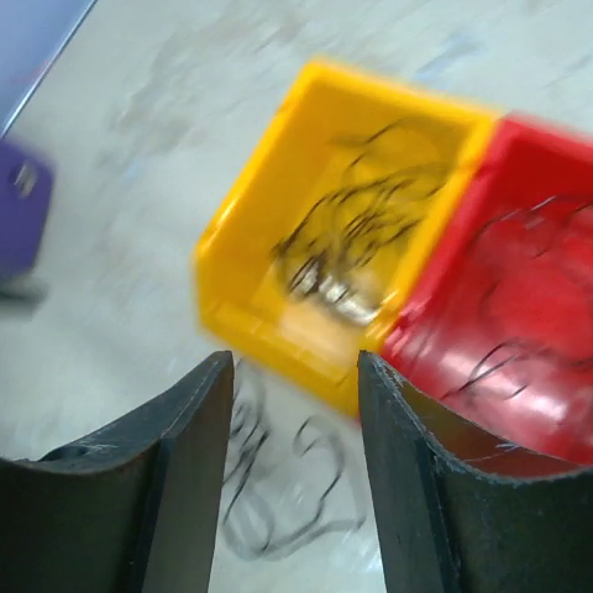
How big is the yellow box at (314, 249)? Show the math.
Real size ≈ 18.0 cm
Opposite edges: (260, 362), (396, 84)
Size in the image = √((396 - 260)² + (362 - 84)²) = 309 px
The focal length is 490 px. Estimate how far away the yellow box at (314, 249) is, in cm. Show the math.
Distance = focal length × real size / size in the image = 490 × 18.0 / 309 = 28.5 cm
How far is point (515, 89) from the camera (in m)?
0.335
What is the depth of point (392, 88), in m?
0.273
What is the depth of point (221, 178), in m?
0.383
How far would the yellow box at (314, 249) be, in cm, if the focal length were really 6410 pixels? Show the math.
Distance = focal length × real size / size in the image = 6410 × 18.0 / 309 = 373.4 cm
